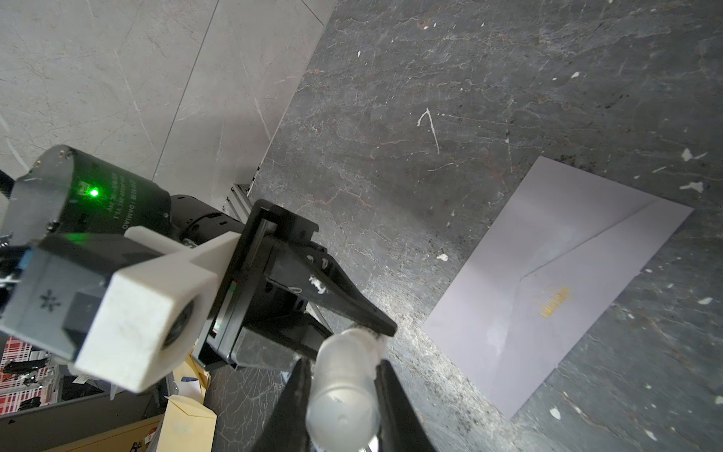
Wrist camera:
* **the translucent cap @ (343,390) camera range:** 3.0 in
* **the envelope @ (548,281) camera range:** 9.4 in
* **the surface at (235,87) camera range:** 23.1 in
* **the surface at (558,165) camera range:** 9.8 in
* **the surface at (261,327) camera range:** 5.7 in
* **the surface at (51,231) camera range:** 5.1 in
